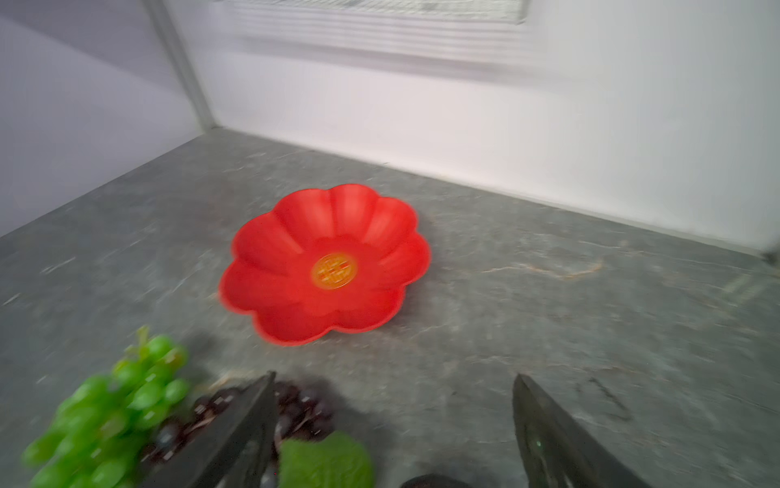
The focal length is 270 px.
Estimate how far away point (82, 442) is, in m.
0.206
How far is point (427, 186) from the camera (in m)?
0.522
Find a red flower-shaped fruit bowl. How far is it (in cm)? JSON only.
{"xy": [296, 237], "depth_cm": 40.8}
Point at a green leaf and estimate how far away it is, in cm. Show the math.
Location: (325, 462)
Endpoints: (279, 459), (371, 459)
Size in pixels = 371 − 279 = 92 px
Actual size ≈ 6.5 cm
Depth = focal length × actual size ÷ size in pixels = 270 × 6.5 ÷ 92 = 19.1 cm
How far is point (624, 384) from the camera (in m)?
0.279
